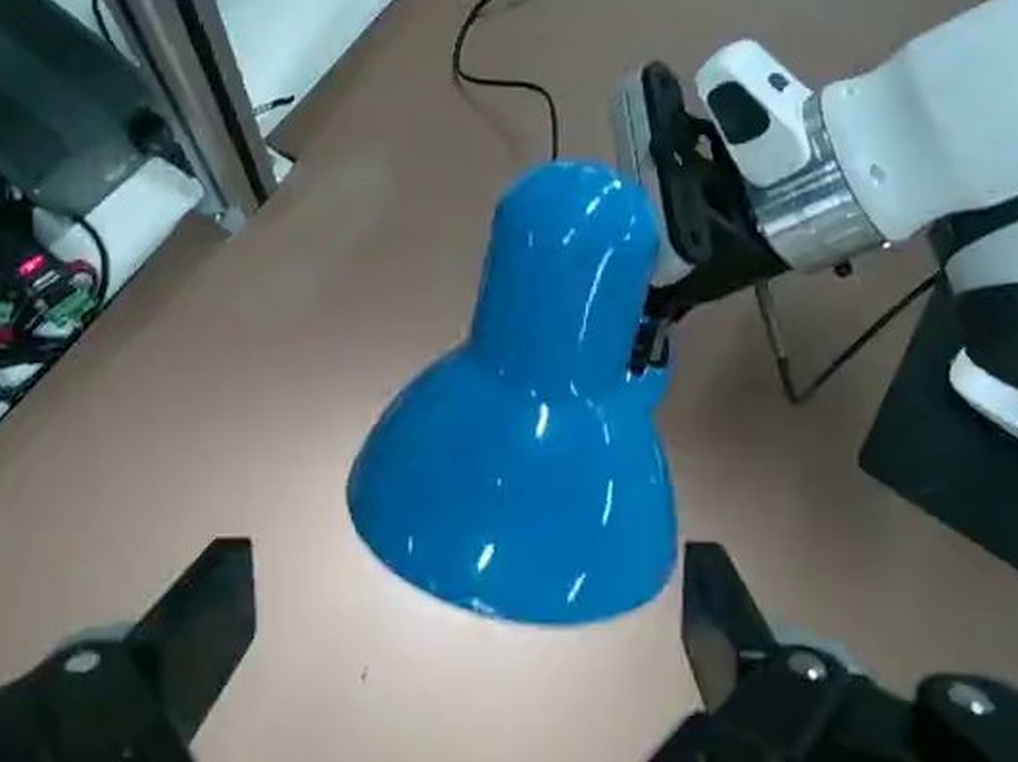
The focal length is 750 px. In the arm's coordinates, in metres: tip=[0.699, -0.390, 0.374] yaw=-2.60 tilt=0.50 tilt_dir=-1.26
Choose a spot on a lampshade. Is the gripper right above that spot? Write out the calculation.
Lampshade: at (511, 484)
Spot straight below the gripper: (461, 562)
Offset right in the image: about 0.014 m
Offset up in the image: about 0.022 m
Image right, in the arm's axes = (cos(yaw), sin(yaw)) = (cos(-2.60), sin(-2.60)) = (-0.857, -0.516)
Image up, in the arm's axes = (-sin(yaw), cos(yaw)) = (0.516, -0.857)
Move = offset right * image right + offset up * image up = 0.014 * (-0.857, -0.516) + 0.022 * (0.516, -0.857) = (-0.001, -0.026) m
New position = tip + move = (0.699, -0.390) + (-0.001, -0.026) = (0.698, -0.416) m
Distance to move = sqrt((-0.001)^2 + (-0.026)^2) = 0.026 m
Lined up (within 0.02 m)? 0.026 >= 0.02, so no
